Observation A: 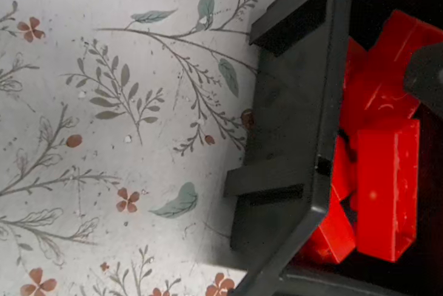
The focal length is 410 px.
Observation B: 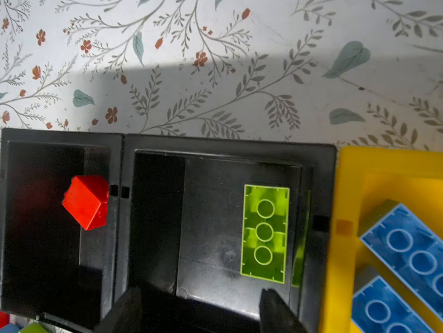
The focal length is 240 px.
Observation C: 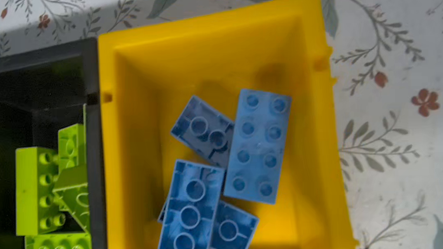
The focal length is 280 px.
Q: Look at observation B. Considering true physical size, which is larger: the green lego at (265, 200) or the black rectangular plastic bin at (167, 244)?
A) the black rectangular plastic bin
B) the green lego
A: A) the black rectangular plastic bin
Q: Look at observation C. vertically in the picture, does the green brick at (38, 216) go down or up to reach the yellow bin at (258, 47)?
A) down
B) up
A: B) up
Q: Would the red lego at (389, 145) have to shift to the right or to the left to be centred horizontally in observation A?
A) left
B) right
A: A) left
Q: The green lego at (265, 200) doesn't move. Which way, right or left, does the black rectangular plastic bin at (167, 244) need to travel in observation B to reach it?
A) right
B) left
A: A) right
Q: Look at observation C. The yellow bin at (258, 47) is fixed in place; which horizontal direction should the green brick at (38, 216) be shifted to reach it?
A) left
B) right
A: B) right
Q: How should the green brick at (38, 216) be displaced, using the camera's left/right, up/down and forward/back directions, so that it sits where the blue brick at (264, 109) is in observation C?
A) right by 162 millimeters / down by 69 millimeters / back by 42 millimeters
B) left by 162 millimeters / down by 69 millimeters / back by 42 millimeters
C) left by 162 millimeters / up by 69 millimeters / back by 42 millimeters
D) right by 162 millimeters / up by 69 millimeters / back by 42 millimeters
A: D) right by 162 millimeters / up by 69 millimeters / back by 42 millimeters
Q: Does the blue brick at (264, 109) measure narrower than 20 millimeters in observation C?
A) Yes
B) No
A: B) No
